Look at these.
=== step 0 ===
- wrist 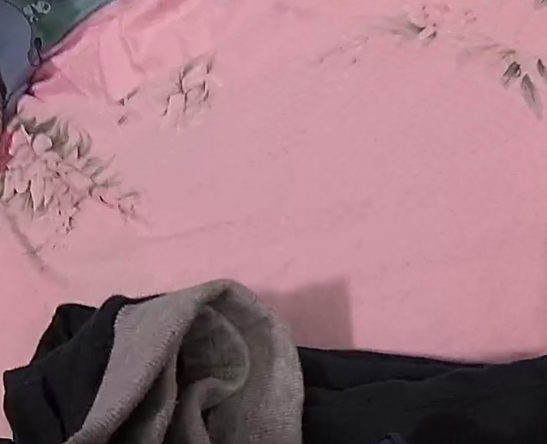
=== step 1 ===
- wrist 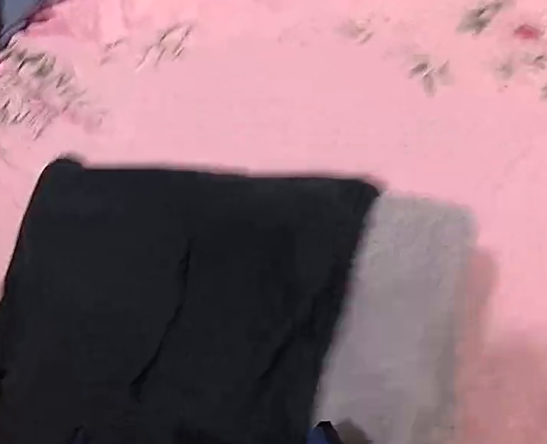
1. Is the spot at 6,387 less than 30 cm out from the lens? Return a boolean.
True
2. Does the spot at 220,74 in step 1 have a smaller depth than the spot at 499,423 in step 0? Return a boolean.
False
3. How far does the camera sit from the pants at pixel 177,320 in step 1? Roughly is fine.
18 cm
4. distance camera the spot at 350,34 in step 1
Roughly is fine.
35 cm
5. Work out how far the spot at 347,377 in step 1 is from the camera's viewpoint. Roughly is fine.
14 cm
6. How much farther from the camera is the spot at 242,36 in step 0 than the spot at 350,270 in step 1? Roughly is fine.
19 cm
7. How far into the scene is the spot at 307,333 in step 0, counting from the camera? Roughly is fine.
20 cm
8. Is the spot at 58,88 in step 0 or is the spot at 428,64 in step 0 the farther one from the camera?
The spot at 58,88 in step 0
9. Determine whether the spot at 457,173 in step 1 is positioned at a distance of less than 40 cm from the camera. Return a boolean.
True
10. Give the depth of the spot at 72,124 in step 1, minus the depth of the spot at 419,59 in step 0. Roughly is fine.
14 cm
